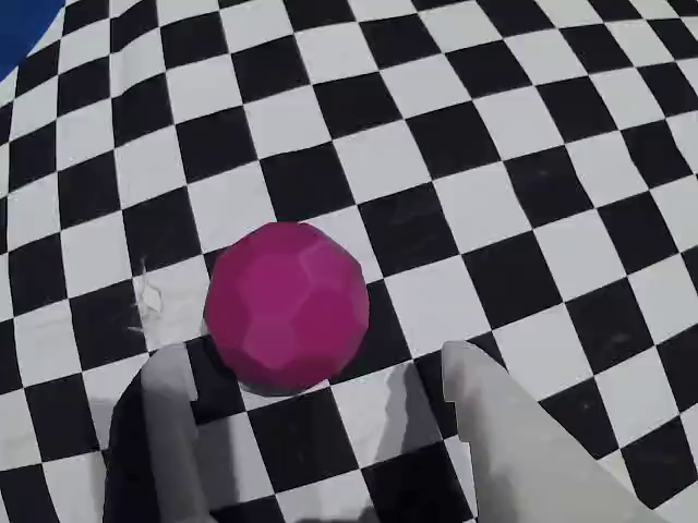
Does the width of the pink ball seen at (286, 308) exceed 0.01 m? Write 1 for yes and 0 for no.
1

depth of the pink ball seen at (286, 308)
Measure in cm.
That's 10.6 cm.

